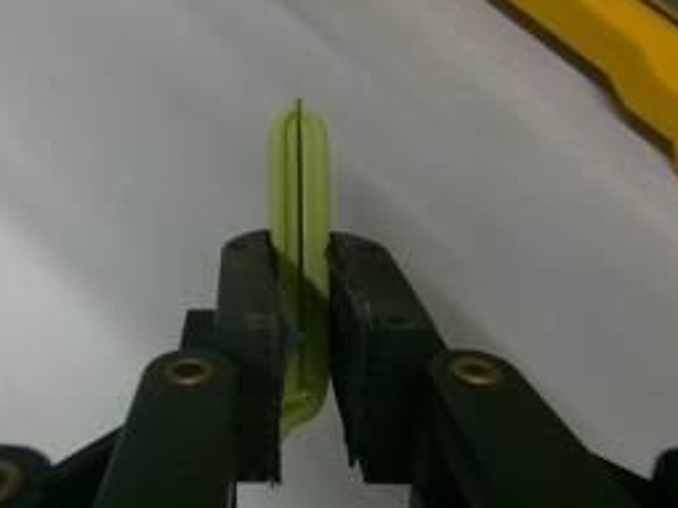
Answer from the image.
camera to the point at (x=477, y=339) distance pls
I need it in mm. Reply in plain English. -> It's about 158 mm away.
Depth ordering question: the point at (x=538, y=379) in front of the point at (x=312, y=288) relative to the camera? -> no
quick check: the point at (x=320, y=373) or the point at (x=59, y=54) closer to cam? Reply in plain English. -> Looks like the point at (x=320, y=373).
What distance is the point at (x=75, y=402) from the camera at (mm)? Reply in plain English. -> 138 mm from the camera.
